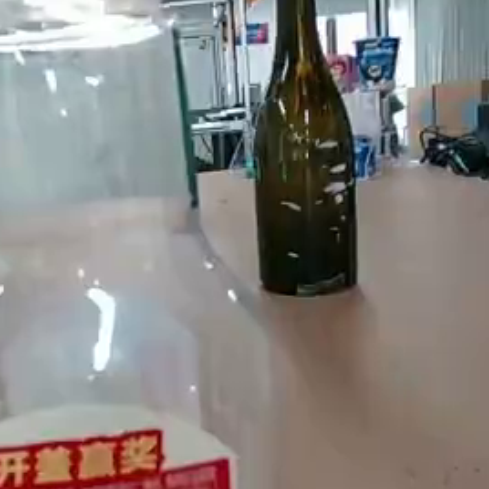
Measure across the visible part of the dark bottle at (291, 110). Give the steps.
Actual size ≈ 6.7 cm
Edges: (262, 112), (344, 109)
Size in the image = √((344 − 262)² + (112 − 109)²) = 82 px
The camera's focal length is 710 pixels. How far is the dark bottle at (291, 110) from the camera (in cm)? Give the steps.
Depth = focal length × actual size ÷ size in the image = 710 × 6.7 ÷ 82 = 58.0 cm
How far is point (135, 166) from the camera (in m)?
0.098
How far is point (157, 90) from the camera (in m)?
0.100
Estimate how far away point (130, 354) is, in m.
0.088
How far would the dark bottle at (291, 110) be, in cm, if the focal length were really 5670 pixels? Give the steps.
Depth = focal length × actual size ÷ size in the image = 5670 × 6.7 ÷ 82 = 463.3 cm
